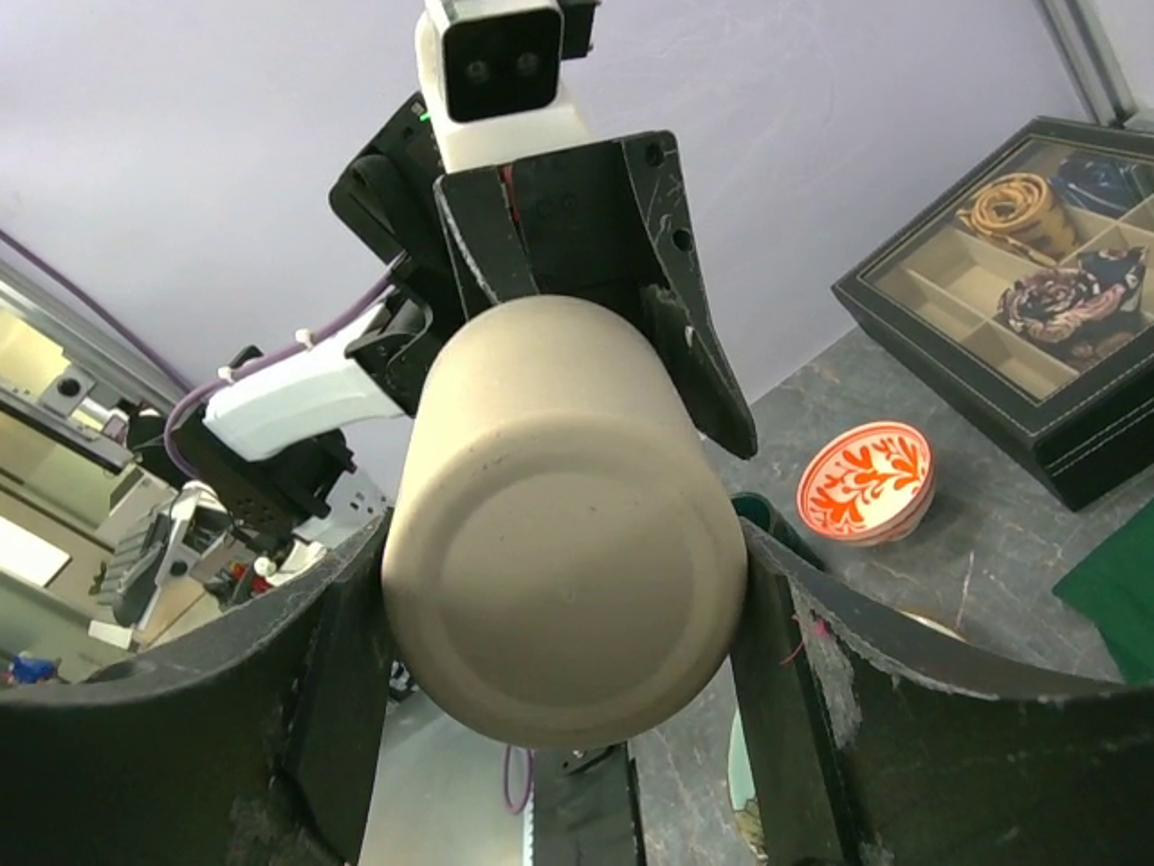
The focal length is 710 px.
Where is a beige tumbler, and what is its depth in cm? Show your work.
Location: (563, 569)
Opposite edges: (401, 487), (745, 570)
Size in the image = sqrt((745 - 401)^2 + (570 - 487)^2) = 354 px
Real size ≈ 5.8 cm
Depth = focal length * real size / size in the image = 710 * 5.8 / 354 = 11.6 cm
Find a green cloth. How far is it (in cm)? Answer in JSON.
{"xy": [1108, 587], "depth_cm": 42.6}
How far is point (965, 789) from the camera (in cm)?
5.7
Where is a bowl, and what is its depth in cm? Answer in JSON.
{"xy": [868, 486], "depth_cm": 61.1}
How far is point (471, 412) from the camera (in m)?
0.117
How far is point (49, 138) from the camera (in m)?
0.716
